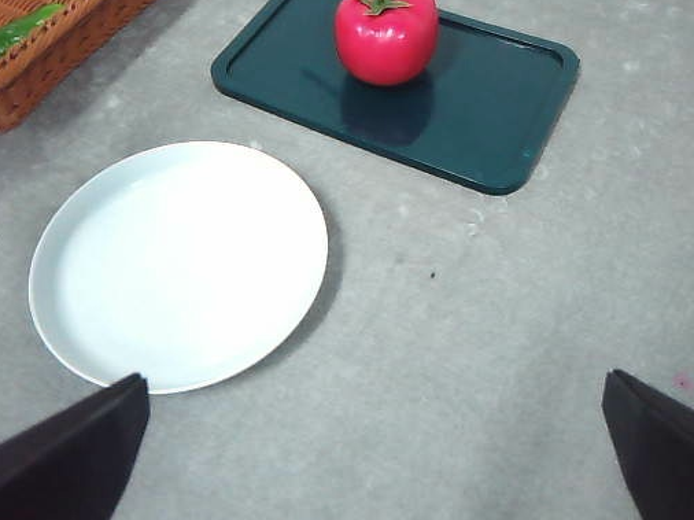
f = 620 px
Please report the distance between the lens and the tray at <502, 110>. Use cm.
Somewhere near 46.6cm.
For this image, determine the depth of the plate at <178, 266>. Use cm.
The camera is 40.8cm from the plate at <178, 266>.
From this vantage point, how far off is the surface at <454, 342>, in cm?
The camera is 37.6cm from the surface at <454, 342>.
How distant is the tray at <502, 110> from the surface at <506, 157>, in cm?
They're about 4.7cm apart.
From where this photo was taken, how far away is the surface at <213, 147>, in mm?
Close to 442mm.
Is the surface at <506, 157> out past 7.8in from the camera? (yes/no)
yes
